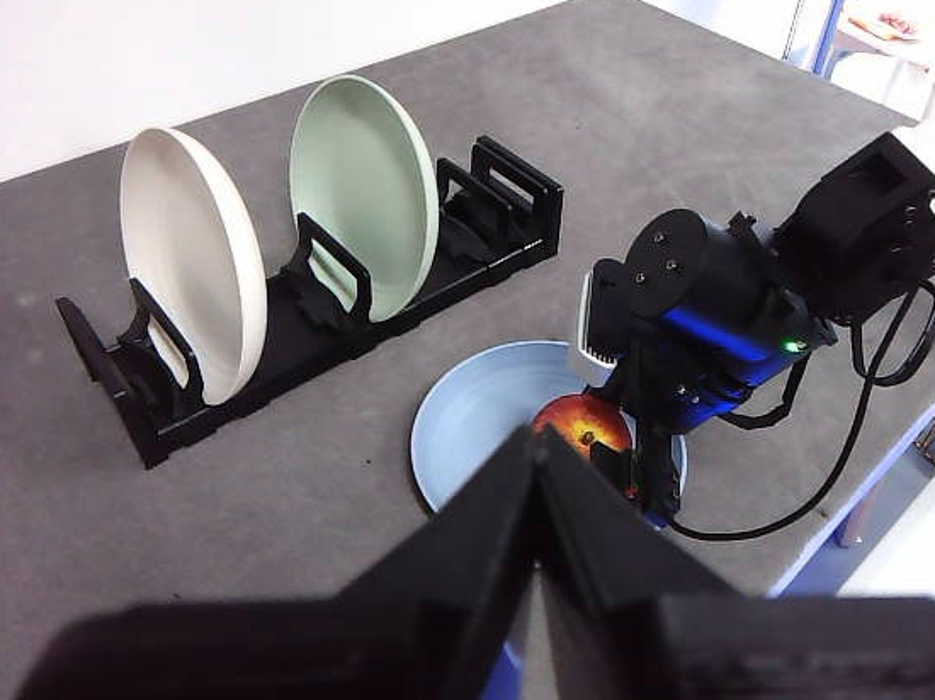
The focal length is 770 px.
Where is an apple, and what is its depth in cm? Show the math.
Position in the image: (587, 420)
Opposite edges: (548, 403), (630, 448)
Size in pixels = √((630 − 548)² + (448 − 403)²) = 94 px
Real size ≈ 5.9 cm
Distance = focal length × real size ÷ size in pixels = 770 × 5.9 ÷ 94 = 48.3 cm
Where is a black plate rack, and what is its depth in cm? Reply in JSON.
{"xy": [500, 206], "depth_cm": 71.0}
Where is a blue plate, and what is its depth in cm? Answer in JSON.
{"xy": [497, 389], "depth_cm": 60.7}
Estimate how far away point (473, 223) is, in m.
0.74
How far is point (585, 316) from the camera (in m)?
0.46
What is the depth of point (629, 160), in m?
0.87
